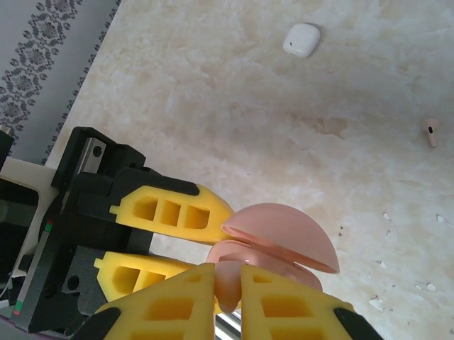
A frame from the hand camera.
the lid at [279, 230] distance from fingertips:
3 centimetres
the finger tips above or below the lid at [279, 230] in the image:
Below
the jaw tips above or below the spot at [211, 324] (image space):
Above
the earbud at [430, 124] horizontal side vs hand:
Right
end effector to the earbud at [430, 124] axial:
23 centimetres
